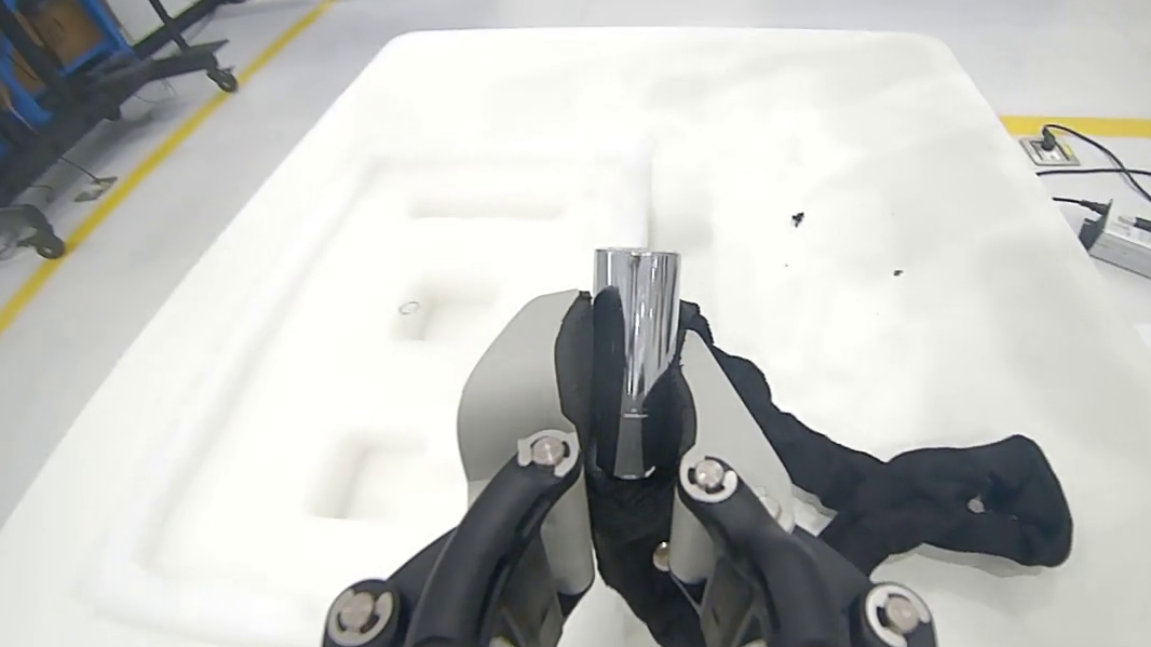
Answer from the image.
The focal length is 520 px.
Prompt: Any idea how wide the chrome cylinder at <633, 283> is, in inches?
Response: 0.6 in.

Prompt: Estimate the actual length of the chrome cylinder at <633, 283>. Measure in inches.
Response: 1.9 in.

